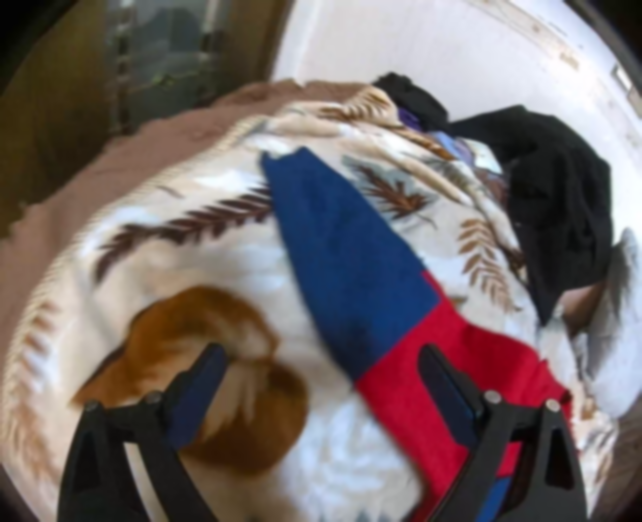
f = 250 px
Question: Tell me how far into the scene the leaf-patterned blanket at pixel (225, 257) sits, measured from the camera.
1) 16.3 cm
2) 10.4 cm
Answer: 1

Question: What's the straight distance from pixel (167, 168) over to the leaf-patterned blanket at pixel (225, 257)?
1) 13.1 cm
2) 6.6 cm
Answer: 1

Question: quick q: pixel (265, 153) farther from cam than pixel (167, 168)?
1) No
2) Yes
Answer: 2

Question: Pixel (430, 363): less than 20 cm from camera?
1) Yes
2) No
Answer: 1

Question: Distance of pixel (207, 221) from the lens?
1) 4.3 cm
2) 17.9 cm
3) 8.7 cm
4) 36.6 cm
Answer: 2

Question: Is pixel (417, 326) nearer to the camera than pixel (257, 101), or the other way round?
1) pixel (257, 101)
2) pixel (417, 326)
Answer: 2

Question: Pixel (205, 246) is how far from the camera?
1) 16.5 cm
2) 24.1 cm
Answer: 1

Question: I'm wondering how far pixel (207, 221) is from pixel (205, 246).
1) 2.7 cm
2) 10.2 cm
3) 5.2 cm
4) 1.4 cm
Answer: 1

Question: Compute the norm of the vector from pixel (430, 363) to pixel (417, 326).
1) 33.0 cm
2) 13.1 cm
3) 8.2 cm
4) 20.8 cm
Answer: 3

